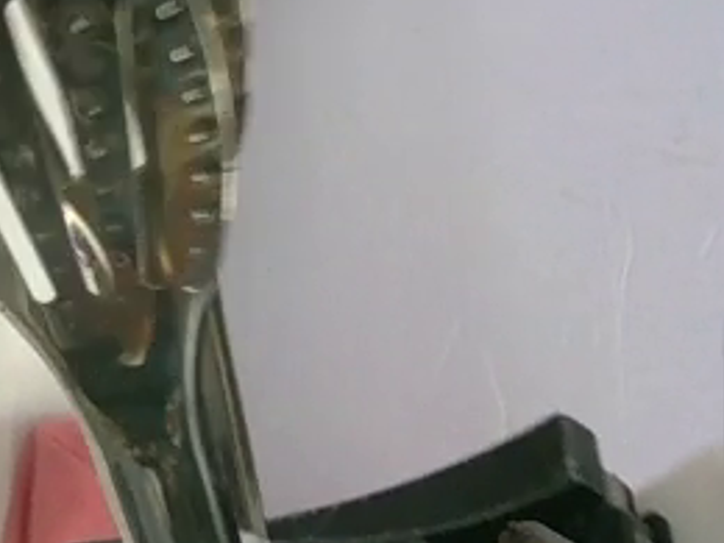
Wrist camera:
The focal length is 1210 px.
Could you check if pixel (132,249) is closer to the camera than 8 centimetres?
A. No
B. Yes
A
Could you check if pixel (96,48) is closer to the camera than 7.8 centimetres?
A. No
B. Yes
A
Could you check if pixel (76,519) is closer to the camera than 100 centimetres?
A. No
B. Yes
B
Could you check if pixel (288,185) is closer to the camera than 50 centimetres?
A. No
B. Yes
A
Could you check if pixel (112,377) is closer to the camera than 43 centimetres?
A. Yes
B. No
A
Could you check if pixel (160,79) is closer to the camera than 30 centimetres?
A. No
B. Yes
B
